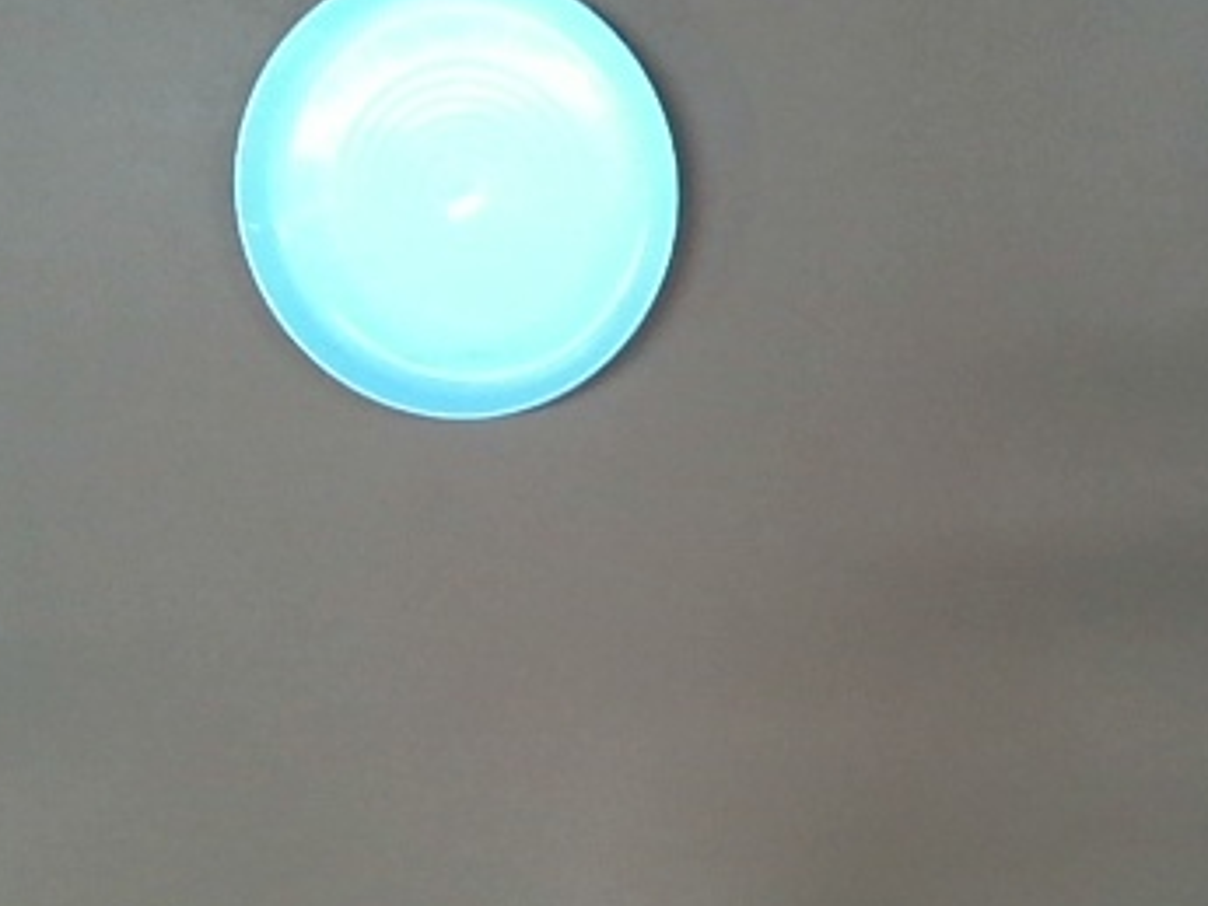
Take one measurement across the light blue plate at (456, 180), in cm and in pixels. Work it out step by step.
True size ≈ 18.5 cm
Edge pixels: (236, 188), (677, 188)
Size in the image = 677 - 236 = 441 px
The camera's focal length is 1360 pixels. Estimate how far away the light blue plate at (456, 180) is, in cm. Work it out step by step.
Depth = focal length × true size / size in the image = 1360 × 18.5 / 441 = 57.1 cm
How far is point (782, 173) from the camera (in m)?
0.56
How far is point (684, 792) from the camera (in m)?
0.63
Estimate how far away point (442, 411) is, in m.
0.58
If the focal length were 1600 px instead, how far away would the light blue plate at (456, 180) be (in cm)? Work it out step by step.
Depth = focal length × true size / size in the image = 1600 × 18.5 / 441 = 67.1 cm
